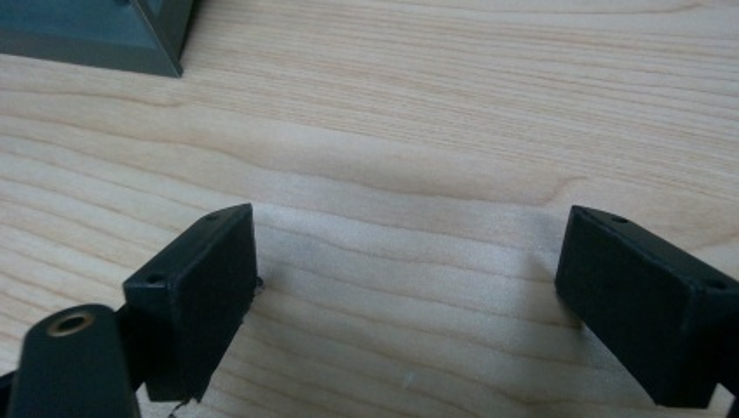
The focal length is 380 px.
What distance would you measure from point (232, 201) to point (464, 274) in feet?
0.237

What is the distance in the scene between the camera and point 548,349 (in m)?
0.096

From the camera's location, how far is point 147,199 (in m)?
0.117

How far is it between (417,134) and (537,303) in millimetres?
63

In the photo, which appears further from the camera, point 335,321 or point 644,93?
point 644,93

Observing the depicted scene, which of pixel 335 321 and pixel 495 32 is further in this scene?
pixel 495 32

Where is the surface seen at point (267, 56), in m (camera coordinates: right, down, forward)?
(-0.039, -0.058, 0.145)

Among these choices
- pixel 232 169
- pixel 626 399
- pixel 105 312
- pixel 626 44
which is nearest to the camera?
pixel 105 312

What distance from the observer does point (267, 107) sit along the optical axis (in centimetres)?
13.3

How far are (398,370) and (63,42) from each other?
0.160 metres

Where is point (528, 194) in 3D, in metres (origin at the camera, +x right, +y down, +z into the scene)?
(0.049, -0.004, 0.116)

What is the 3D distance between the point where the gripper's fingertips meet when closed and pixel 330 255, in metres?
0.021

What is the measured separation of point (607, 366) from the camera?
94 mm

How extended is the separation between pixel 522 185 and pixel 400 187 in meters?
0.038

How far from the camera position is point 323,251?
108mm

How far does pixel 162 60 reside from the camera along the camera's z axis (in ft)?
0.439

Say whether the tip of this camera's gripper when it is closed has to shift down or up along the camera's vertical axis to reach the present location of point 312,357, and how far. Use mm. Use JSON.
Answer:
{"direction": "down", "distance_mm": 31}

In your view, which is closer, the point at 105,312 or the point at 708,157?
the point at 105,312

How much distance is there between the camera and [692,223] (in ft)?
0.366

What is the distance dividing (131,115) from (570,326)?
154 mm

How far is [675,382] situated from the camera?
6.3cm

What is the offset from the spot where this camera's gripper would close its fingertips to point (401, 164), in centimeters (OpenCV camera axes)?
(0.2, -2.1, 0.9)

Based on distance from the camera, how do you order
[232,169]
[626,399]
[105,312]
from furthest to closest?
[232,169] → [626,399] → [105,312]

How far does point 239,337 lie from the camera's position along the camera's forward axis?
9.8 centimetres

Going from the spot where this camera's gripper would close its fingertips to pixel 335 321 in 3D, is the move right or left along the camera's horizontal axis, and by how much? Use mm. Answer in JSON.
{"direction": "left", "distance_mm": 18}

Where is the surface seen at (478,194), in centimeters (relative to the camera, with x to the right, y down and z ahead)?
(3.4, -0.4, 11.6)
